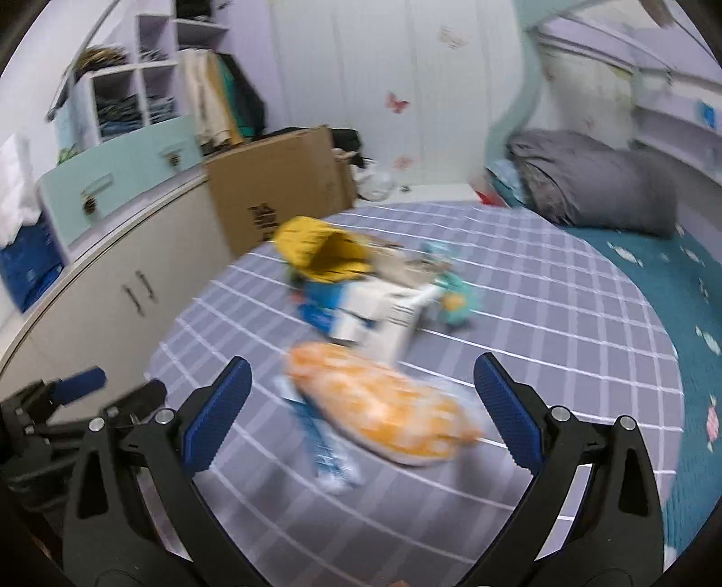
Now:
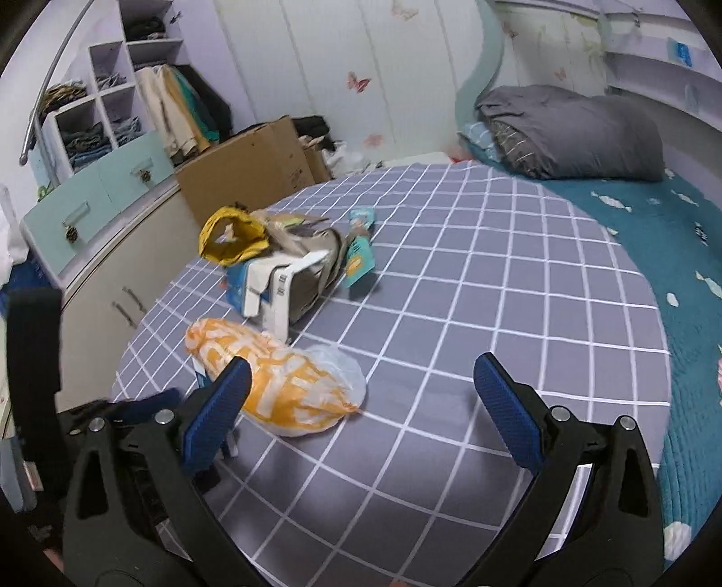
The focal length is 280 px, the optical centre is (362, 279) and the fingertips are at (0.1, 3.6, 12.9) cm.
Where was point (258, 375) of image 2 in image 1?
[396, 406]
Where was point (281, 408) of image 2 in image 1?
[424, 440]
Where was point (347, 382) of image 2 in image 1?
[476, 414]
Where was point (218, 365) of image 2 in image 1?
[344, 394]
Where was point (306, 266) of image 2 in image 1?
[429, 301]
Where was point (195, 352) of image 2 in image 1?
[303, 379]
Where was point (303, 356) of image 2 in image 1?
[435, 389]
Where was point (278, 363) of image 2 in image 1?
[418, 397]
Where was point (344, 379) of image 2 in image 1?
[469, 410]
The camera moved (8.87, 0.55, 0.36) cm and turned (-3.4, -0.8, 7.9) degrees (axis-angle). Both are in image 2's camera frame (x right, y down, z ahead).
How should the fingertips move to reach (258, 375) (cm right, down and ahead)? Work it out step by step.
Same point in image 1: (396, 406)
Lens distortion: too large to triangulate
Depth: about 14.2 cm
Right of the camera: about -5.8 cm
Down from the camera: about 5.3 cm
From the fingertips = (right, down, depth) - fingertips = (-5.8, 5.3, 14.2) - (0.1, 3.6, 12.9) = (-5.9, 1.7, 1.3) cm
Would the fingertips close on that exact spot? no
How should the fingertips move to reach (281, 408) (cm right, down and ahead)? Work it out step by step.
Same point in image 1: (424, 440)
Lens distortion: too large to triangulate
Depth: about 13.1 cm
Right of the camera: about -4.3 cm
Down from the camera: about 6.8 cm
From the fingertips = (right, down, depth) - fingertips = (-4.3, 6.8, 13.1) - (0.1, 3.6, 12.9) = (-4.4, 3.2, 0.2) cm
Would the fingertips close on that exact spot? no
